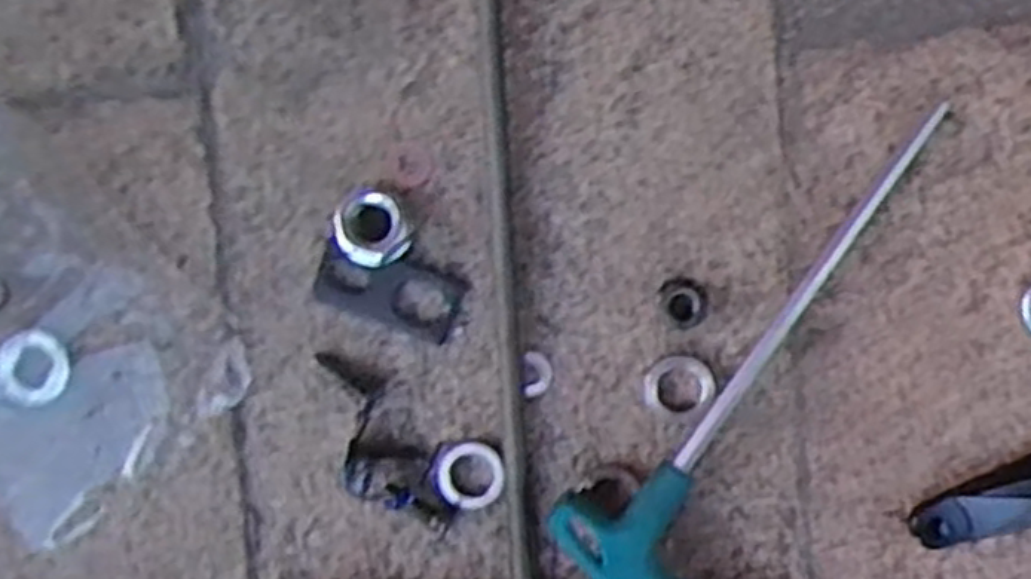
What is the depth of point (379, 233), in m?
0.363
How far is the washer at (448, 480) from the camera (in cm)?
37.8
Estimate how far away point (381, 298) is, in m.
0.374
